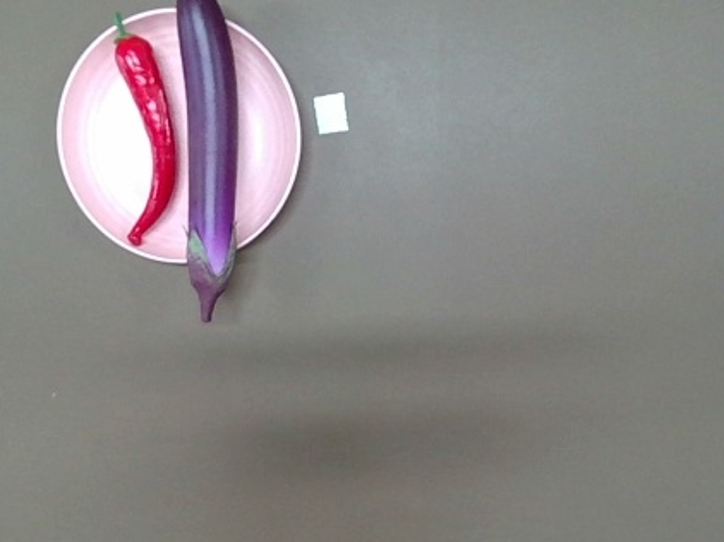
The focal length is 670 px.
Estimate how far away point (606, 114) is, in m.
0.528
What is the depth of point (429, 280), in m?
0.561
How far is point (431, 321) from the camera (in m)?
0.568
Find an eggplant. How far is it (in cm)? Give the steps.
Position in the image: (208, 126)
Edges: (189, 151), (237, 149)
Size in pixels = √((237 − 189)² + (151 − 149)²) = 48 px
Real size ≈ 3.6 cm
Depth = focal length × real size / size in pixels = 670 × 3.6 / 48 = 50.2 cm
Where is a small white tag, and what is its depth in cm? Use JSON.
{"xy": [331, 112], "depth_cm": 54.3}
